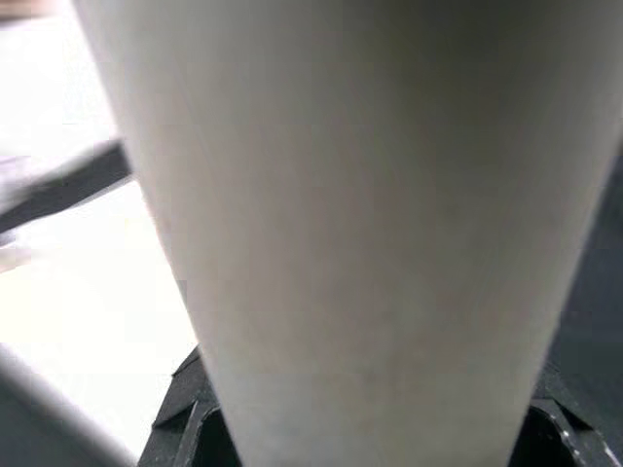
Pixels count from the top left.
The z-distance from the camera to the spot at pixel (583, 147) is 0.061 m.
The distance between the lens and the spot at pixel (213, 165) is 0.063 m.
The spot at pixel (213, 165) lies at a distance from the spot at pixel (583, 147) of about 0.058 m.
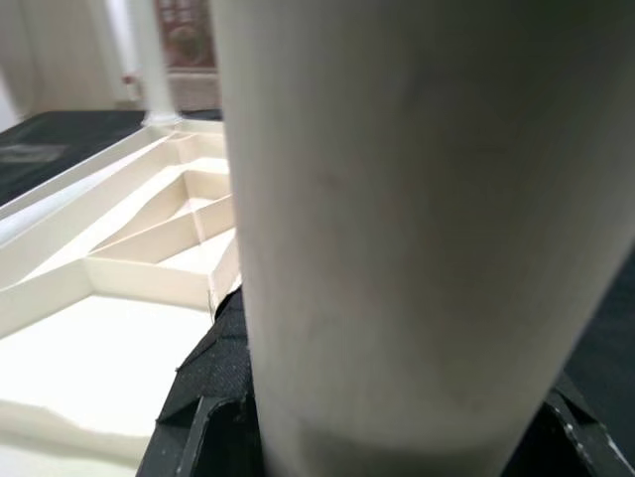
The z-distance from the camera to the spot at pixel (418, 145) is 0.049 m.
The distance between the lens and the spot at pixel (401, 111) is 0.048 m.
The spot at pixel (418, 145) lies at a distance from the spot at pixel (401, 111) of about 0.005 m.
